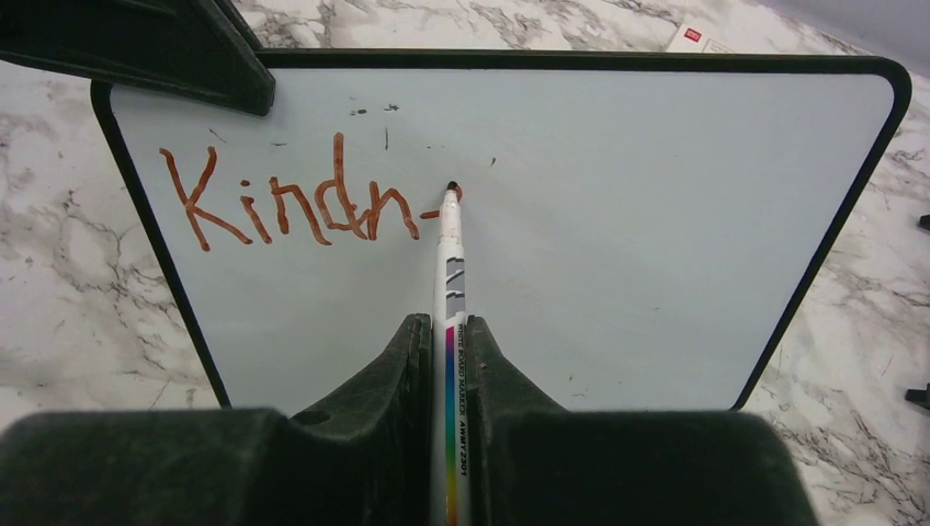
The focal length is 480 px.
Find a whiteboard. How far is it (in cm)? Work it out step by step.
Position in the image: (660, 174)
Edges: (149, 233), (837, 233)
Apparent size = 837 - 149 = 688 px
True size ≈ 29.4 cm
Distance from the camera = focal length · true size / apparent size = 480 · 29.4 / 688 = 20.5 cm
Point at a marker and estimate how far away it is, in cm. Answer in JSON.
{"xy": [450, 488], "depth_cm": 10.2}
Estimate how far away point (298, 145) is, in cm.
17.4
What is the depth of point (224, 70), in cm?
15.1
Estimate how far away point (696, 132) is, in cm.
17.8
